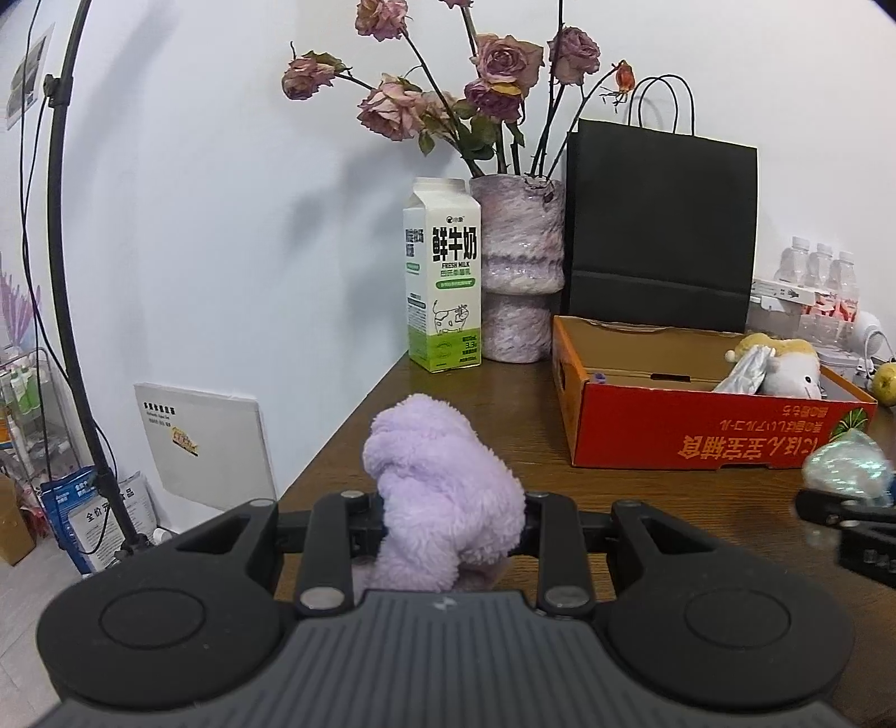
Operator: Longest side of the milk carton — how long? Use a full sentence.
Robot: The estimate for the length of the milk carton is 0.235m.
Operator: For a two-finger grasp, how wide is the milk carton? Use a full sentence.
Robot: For the milk carton, the width is 0.091m.
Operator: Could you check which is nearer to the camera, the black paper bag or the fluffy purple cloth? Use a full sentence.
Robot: In the comparison between the black paper bag and the fluffy purple cloth, the closer to the camera is the fluffy purple cloth.
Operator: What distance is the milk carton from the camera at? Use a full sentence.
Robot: The depth at the milk carton is 0.459m.
